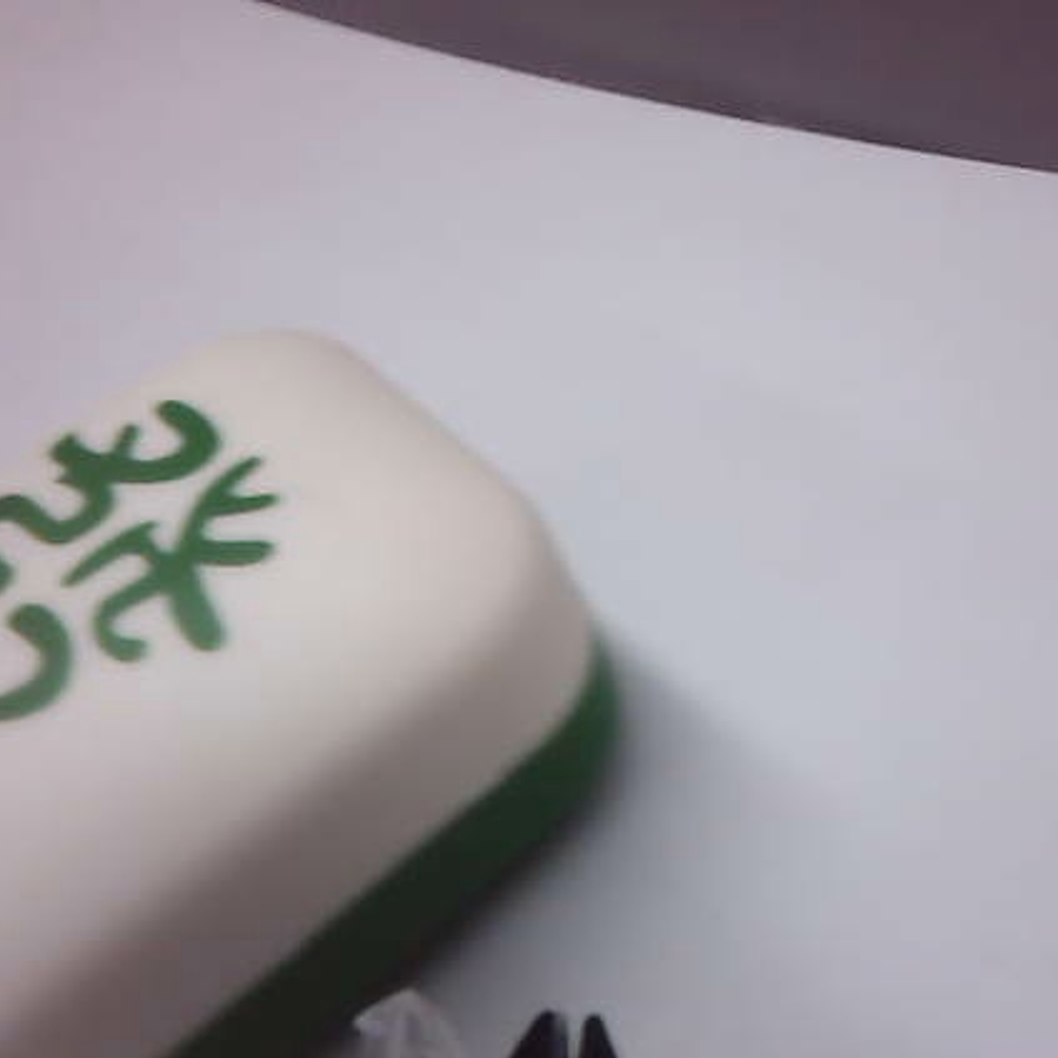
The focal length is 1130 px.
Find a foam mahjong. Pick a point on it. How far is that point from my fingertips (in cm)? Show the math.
Where the fingertips would meet: pixel (568, 1039), depth ≈ 9.6 cm
Foam mahjong: pixel (161, 751), depth ≈ 12.8 cm
Forward = object depth - fingertip depth = 12.8 - 9.6 = 3.2 cm
Right of the fingertips ≈ -4.9 cm
Down from the fingertips ≈ -2.0 cm
Distance = sqrt(forward^2 + right^2 + down^2) = sqrt(3.2^2 + (-4.9)^2 + (-2.0)^2) = 6.2 cm
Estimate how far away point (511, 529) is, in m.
0.150
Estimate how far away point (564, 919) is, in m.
0.172
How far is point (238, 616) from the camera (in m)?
0.137
